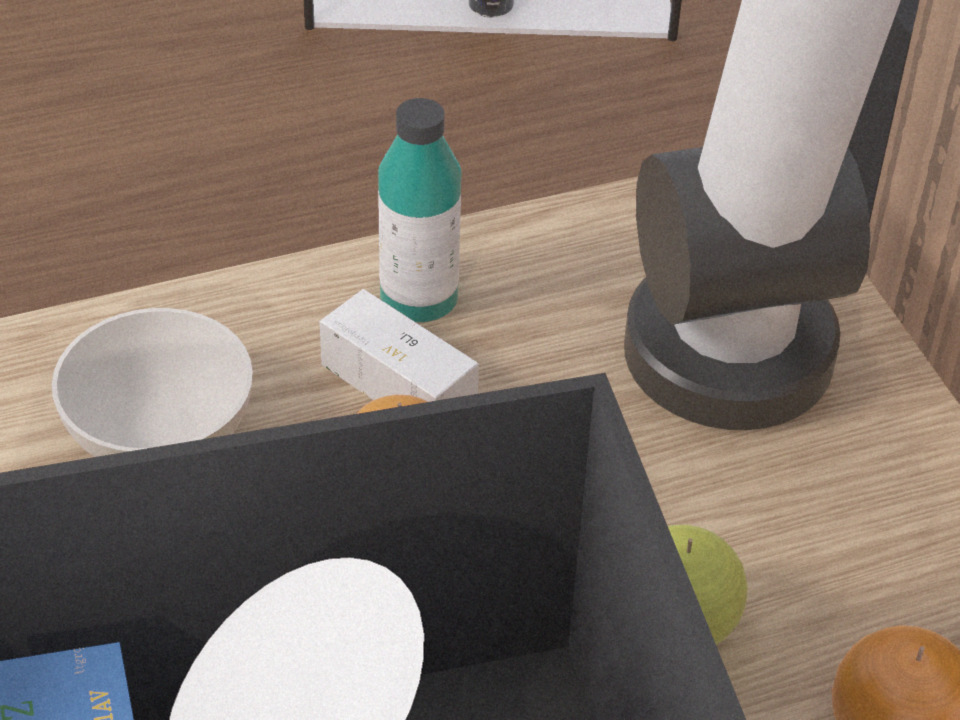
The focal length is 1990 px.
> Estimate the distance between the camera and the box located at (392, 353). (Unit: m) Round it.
1.2
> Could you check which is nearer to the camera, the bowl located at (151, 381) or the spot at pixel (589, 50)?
bowl located at (151, 381)
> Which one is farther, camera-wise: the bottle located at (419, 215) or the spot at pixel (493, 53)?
spot at pixel (493, 53)
